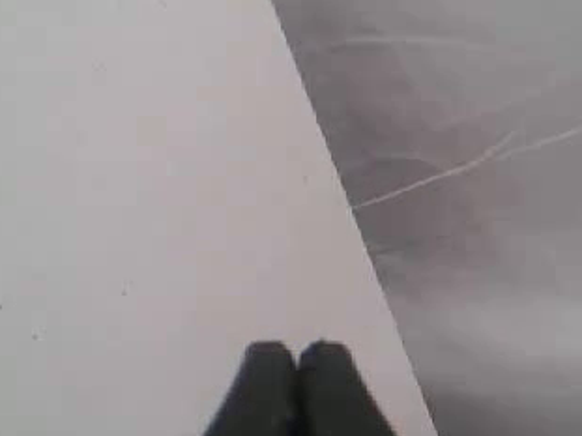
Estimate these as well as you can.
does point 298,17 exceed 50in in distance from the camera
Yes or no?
no
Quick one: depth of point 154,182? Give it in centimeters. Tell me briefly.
Looking through the camera, point 154,182 is about 45.9cm away.
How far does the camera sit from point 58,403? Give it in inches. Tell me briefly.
The camera sees point 58,403 at a depth of 13.4in.
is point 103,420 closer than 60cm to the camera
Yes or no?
yes
